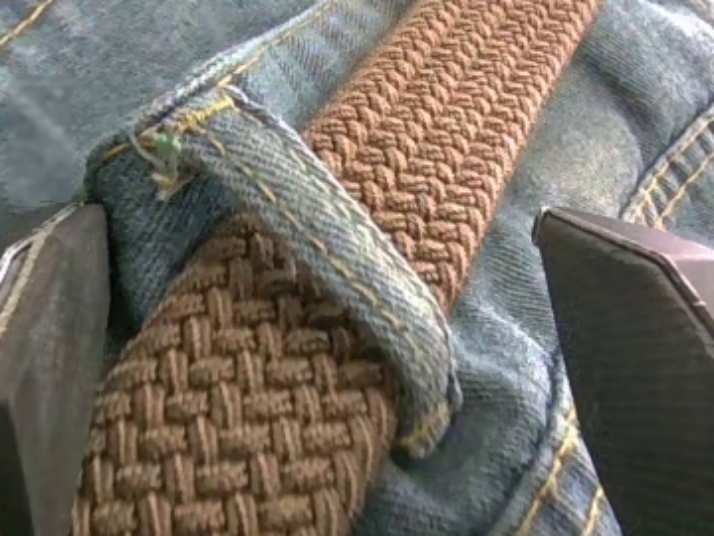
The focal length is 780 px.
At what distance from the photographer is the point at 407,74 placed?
0.131m

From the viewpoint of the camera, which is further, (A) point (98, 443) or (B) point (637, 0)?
(B) point (637, 0)

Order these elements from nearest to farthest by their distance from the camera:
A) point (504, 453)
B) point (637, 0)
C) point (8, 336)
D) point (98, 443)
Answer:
1. point (8, 336)
2. point (98, 443)
3. point (504, 453)
4. point (637, 0)

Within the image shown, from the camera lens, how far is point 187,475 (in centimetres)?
8.1

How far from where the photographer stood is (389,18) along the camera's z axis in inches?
6.05

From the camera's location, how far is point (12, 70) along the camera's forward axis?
0.334 ft

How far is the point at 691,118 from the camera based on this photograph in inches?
7.84

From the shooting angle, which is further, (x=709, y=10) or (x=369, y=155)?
(x=709, y=10)

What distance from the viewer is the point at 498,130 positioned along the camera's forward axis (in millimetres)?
131

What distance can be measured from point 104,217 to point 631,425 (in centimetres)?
6.3

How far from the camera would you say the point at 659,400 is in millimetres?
74

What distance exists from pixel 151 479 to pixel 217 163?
3.8 centimetres

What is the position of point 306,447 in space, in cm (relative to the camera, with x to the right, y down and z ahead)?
(-0.6, 1.9, 8.6)

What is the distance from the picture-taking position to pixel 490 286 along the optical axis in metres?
0.134

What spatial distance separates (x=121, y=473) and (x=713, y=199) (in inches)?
6.39

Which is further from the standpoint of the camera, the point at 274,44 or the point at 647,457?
the point at 274,44

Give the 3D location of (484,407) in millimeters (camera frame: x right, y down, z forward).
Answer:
(17, 19, 111)

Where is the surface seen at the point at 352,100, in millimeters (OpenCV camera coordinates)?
(-1, -26, 122)

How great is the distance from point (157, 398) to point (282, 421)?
1.4cm

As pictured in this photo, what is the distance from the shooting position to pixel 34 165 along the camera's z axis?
97 mm

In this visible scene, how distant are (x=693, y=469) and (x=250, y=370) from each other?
0.044m

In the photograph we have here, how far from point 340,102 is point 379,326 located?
0.146 ft

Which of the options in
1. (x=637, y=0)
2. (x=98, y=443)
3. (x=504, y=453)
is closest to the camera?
(x=98, y=443)
